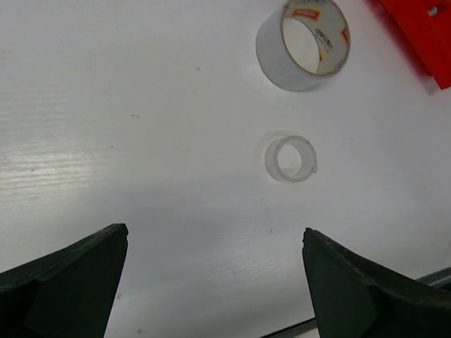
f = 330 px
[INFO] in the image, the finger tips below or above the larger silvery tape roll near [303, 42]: below
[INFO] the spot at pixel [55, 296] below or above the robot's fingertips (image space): below
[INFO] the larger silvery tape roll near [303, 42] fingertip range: 29.1 cm
